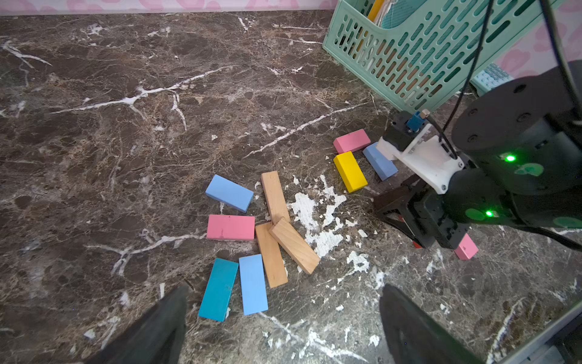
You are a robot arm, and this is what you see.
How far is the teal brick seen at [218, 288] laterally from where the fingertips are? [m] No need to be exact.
About 0.08 m to the left, I think.
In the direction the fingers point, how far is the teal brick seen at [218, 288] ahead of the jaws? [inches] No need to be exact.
4 in more.
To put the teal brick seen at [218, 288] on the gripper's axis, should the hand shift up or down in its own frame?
You'd move down.
